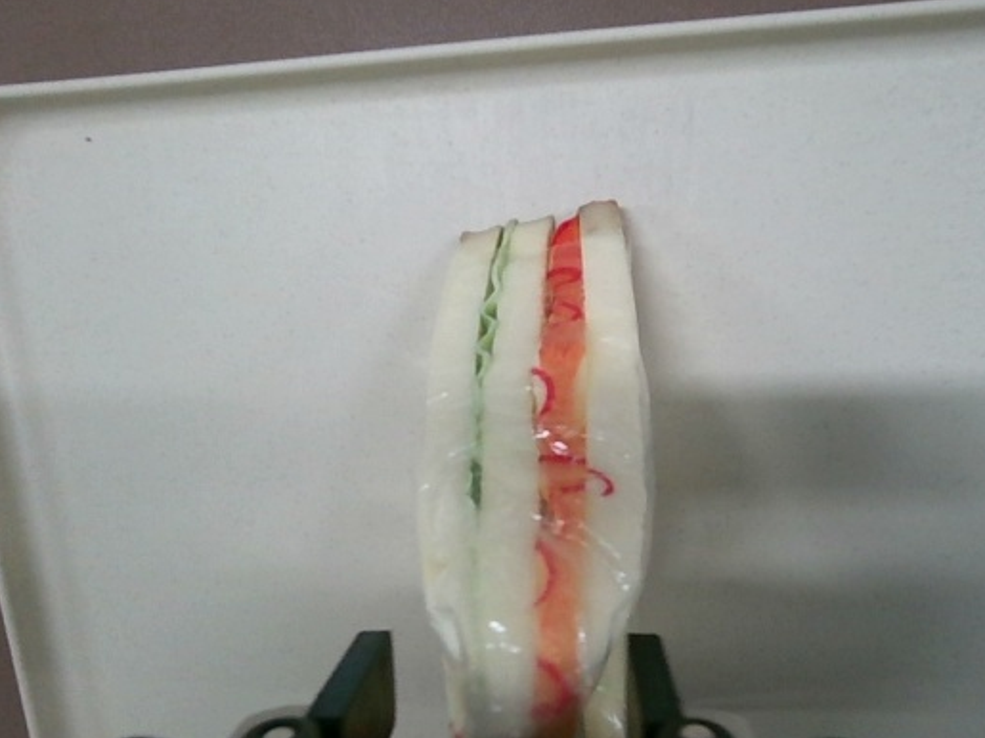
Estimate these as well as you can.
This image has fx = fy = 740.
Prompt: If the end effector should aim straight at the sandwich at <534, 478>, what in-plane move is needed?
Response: Right 0.006 m, up 0.046 m.

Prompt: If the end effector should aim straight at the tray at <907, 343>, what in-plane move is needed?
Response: Right 0.106 m, up 0.068 m.

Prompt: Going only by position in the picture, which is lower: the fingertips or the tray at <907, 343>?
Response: The fingertips.

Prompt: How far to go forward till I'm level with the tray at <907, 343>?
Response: 0.051 m.

